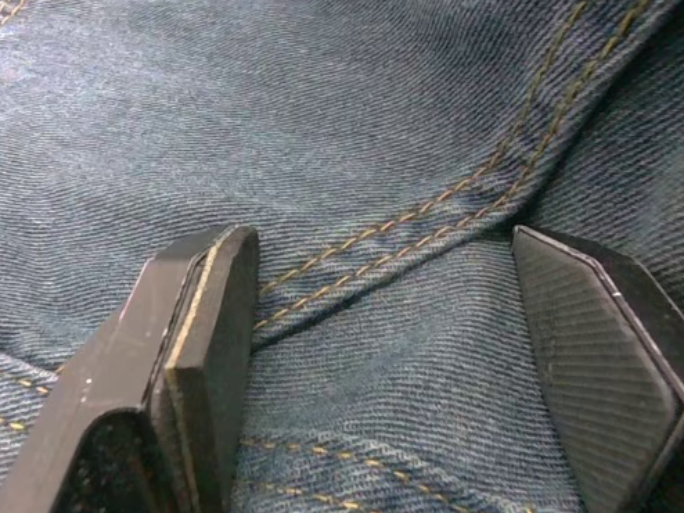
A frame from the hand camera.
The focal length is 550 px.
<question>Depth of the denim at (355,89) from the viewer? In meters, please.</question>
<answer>0.118 m.</answer>
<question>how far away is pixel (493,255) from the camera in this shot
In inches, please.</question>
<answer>3.9 in.</answer>
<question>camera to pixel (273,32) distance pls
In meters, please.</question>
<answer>0.130 m.</answer>
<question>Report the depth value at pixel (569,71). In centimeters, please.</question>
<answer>8.9 cm.</answer>
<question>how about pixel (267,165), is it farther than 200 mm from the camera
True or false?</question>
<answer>False.</answer>
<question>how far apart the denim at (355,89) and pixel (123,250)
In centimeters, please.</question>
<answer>5.9 cm.</answer>
